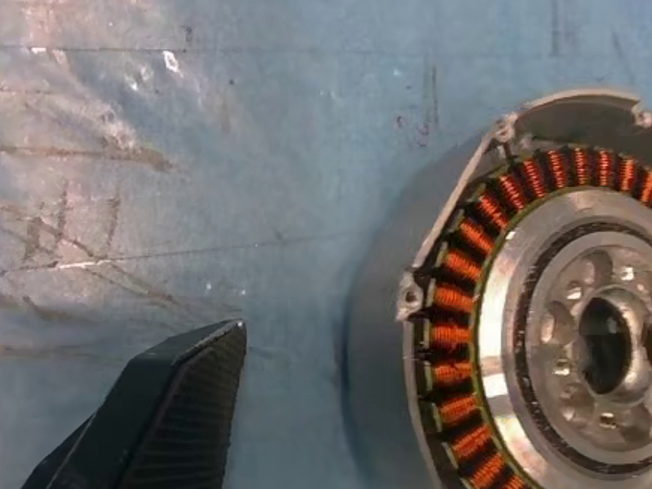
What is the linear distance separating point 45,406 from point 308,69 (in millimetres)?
83

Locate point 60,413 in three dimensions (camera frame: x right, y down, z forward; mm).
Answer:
(-45, 29, 104)

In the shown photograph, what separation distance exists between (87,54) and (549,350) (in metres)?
0.10

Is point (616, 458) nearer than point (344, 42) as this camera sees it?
Yes

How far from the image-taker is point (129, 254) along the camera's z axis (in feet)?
0.37

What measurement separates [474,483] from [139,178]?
8.2cm

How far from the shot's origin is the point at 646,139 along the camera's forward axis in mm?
124

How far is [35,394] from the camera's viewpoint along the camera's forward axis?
0.10m

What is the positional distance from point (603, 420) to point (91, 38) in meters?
0.12

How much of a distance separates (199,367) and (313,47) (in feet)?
0.26

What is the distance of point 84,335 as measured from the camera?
4.22 inches

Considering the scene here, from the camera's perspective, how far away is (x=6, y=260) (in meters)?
0.10

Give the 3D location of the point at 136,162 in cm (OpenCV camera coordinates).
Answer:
(-3.5, -1.5, 11.5)

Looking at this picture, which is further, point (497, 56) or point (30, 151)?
point (497, 56)

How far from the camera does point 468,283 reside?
0.347ft

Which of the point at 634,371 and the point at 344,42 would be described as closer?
the point at 634,371

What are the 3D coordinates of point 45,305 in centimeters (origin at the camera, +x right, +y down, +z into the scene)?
(-4.8, 1.1, 10.6)

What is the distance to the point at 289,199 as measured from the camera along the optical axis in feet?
0.41

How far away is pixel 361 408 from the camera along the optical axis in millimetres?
116

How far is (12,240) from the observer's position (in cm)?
10.6

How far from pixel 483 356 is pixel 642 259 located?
0.04 metres
